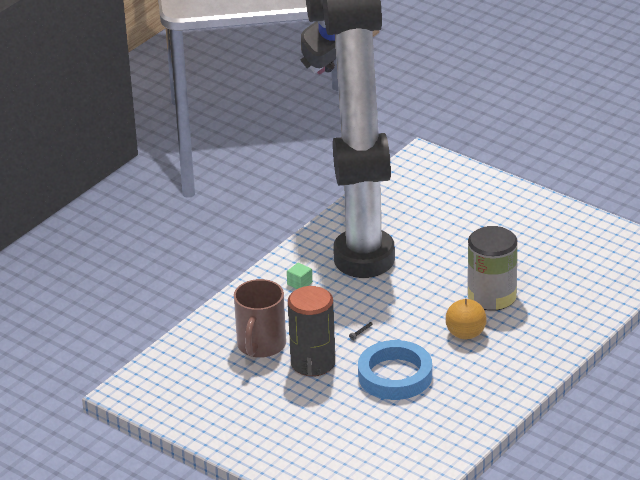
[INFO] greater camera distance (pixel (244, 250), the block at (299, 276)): Pixel (244, 250).
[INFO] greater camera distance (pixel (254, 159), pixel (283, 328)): Pixel (254, 159).
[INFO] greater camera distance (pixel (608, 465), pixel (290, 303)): Pixel (608, 465).
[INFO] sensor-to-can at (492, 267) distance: 3.54 meters.
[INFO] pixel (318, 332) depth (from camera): 3.43 meters.
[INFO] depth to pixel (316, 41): 3.74 meters.
